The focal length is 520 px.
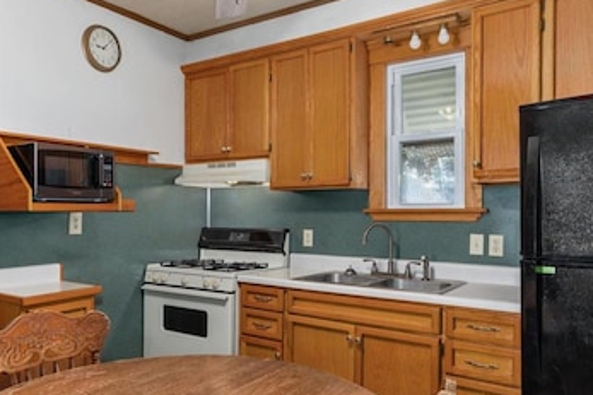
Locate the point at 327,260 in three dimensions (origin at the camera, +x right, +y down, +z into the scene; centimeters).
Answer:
(19, 42, 342)

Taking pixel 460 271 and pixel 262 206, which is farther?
pixel 262 206

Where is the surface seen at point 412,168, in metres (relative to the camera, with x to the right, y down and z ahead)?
(0.68, -0.17, 3.20)

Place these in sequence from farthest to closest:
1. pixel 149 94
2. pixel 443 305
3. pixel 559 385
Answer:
pixel 149 94 > pixel 443 305 > pixel 559 385

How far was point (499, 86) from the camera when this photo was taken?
106 inches

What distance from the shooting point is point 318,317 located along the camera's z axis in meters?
2.78

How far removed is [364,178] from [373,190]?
92mm

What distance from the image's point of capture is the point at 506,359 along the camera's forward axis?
2.30 m

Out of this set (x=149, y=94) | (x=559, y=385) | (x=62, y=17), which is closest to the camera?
(x=559, y=385)

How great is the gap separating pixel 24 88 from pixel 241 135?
54.8 inches

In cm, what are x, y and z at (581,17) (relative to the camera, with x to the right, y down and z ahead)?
(126, -80, 250)

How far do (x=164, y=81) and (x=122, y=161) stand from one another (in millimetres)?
718

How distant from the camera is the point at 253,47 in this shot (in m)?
3.59

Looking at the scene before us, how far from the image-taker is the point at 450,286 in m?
2.84

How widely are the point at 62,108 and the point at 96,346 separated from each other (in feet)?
5.38

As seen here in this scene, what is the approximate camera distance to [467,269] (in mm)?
2976

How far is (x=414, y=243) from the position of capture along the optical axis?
10.3 feet

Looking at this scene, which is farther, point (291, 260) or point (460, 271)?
point (291, 260)

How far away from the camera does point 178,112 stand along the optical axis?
3794 millimetres

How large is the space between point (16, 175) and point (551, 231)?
232cm

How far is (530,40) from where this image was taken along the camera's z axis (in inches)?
103

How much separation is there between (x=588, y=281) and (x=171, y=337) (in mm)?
2363

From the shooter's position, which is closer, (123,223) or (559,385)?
(559,385)
